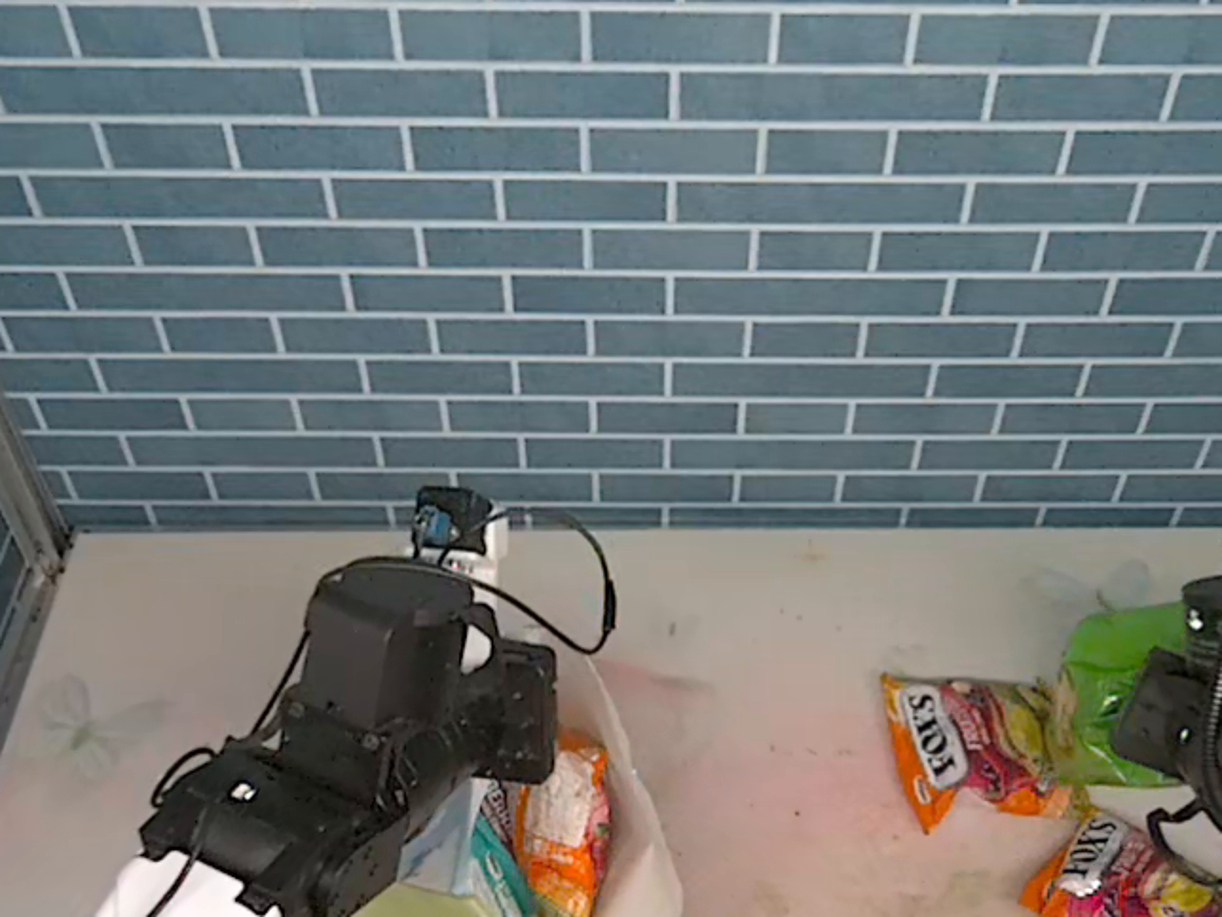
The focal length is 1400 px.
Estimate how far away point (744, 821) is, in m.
1.050
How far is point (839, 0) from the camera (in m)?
0.921
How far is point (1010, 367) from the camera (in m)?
1.148
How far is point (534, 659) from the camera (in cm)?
69.4
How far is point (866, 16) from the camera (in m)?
0.927
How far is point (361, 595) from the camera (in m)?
0.580
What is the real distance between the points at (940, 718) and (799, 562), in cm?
24.3
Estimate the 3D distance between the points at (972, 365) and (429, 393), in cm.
45.0
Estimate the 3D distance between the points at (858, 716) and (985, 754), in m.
0.119
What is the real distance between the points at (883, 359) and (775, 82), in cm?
25.9
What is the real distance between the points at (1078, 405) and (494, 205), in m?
0.511
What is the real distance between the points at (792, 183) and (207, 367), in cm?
50.1
